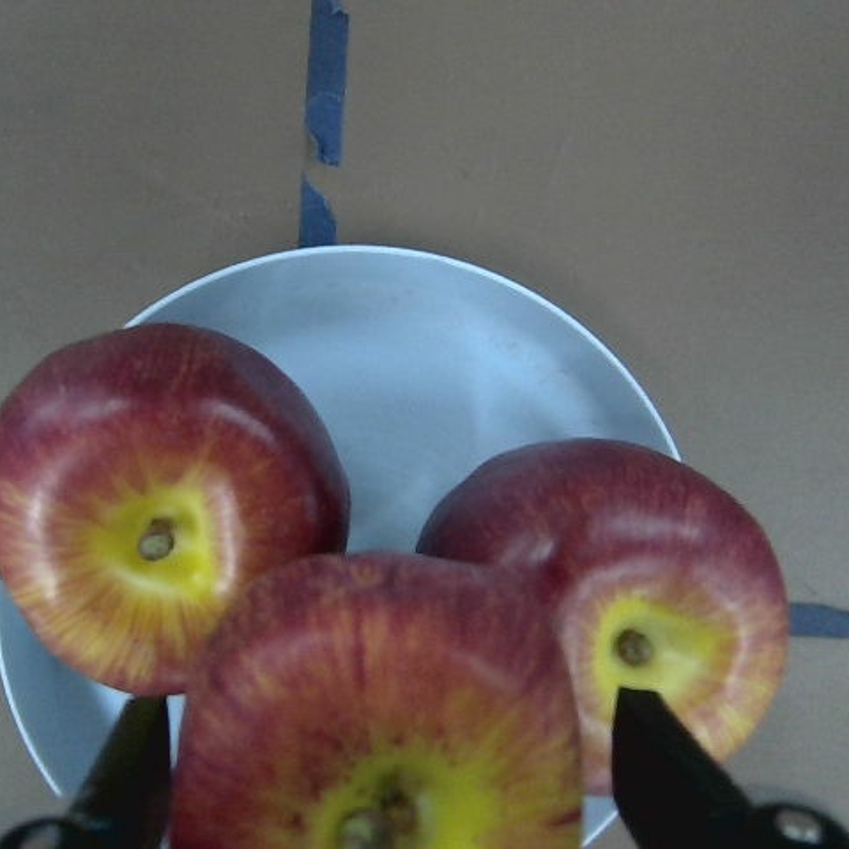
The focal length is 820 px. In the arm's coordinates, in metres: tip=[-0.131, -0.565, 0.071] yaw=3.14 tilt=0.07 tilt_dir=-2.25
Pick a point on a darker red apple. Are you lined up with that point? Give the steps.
Darker red apple: at (156, 467)
Going straight down, the gripper lands at: (361, 621)
Gap right in the image ~ -0.043 m
Gap up in the image ~ 0.052 m
Image right, in the arm's axes = (cos(yaw), sin(yaw)) = (cos(3.14), sin(3.14)) = (-1.000, 0.002)
Image up, in the arm's axes = (-sin(yaw), cos(yaw)) = (-0.002, -1.000)
Move = gap right * image right + gap up * image up = -0.043 * (-1.000, 0.002) + 0.052 * (-0.002, -1.000) = (0.043, -0.052) m
Goal = tip + move = (-0.131, -0.565) + (0.043, -0.052) = (-0.088, -0.617) m
Length of the move = sqrt(0.043**2 + (-0.052)**2) = 0.067 m
Lined up (within 0.02 m)? 0.067 >= 0.02, so no
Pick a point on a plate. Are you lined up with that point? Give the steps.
Plate: at (435, 367)
Going straight down, the gripper lands at: (361, 621)
Gap right in the image ~ 0.020 m
Gap up in the image ~ 0.070 m
Image right, in the arm's axes = (cos(yaw), sin(yaw)) = (cos(3.14), sin(3.14)) = (-1.000, 0.002)
Image up, in the arm's axes = (-sin(yaw), cos(yaw)) = (-0.002, -1.000)
Move = gap right * image right + gap up * image up = 0.020 * (-1.000, 0.002) + 0.070 * (-0.002, -1.000) = (-0.020, -0.070) m
Goal = tip + move = (-0.131, -0.565) + (-0.020, -0.070) = (-0.151, -0.635) m
Length of the move = sqrt((-0.020)**2 + (-0.070)**2) = 0.073 m
Lined up (within 0.02 m)? 0.073 >= 0.02, so no
